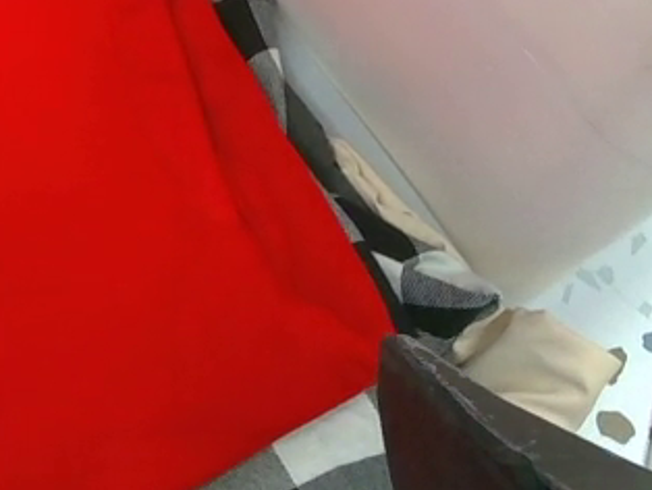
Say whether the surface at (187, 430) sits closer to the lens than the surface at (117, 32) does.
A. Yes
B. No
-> A. Yes
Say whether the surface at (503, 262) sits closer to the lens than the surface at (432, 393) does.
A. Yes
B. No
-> B. No
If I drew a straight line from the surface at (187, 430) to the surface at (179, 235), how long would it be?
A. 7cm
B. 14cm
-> A. 7cm
